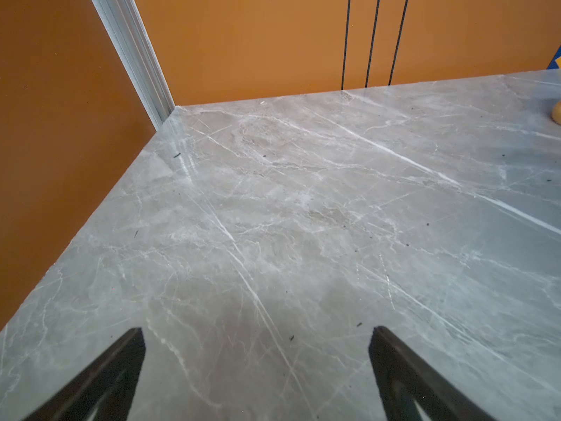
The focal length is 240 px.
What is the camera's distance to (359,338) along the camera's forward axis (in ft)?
0.53

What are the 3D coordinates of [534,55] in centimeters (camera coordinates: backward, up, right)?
(-36.3, 20.4, 35.4)

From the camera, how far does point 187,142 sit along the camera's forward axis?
34.5 cm

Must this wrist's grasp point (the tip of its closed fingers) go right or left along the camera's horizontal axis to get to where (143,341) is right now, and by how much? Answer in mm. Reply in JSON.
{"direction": "left", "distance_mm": 46}

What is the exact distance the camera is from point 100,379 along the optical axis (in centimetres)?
6.6

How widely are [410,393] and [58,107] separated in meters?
0.41

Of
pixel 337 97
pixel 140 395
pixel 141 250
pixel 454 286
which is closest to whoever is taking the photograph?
pixel 140 395

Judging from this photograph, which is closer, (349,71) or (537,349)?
(537,349)

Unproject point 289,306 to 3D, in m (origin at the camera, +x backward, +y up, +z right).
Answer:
(-0.177, -0.066, 0.006)

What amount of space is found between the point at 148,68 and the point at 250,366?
0.46 m

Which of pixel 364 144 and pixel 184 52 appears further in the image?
pixel 184 52

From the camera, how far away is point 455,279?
0.18 m

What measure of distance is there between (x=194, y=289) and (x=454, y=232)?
216 millimetres

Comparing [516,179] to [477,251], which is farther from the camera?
[516,179]

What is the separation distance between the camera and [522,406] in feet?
0.45

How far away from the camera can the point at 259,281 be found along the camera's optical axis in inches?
7.55

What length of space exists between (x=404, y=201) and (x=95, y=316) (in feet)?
0.94

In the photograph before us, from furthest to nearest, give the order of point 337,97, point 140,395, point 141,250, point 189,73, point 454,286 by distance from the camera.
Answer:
point 189,73
point 337,97
point 141,250
point 454,286
point 140,395

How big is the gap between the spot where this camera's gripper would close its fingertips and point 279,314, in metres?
0.08

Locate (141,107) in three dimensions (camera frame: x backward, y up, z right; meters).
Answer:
(-0.400, 0.173, -0.251)

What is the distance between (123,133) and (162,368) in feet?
1.16

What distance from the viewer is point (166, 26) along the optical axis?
363 mm

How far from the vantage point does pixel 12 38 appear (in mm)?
220

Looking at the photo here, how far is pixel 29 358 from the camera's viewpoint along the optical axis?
16.6cm

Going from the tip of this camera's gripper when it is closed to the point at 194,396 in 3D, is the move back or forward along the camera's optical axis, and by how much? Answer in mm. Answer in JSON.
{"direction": "forward", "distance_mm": 51}

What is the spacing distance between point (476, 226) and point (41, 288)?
15.32 inches

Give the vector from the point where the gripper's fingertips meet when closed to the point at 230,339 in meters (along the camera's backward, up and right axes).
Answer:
(-0.071, -0.035, -0.026)
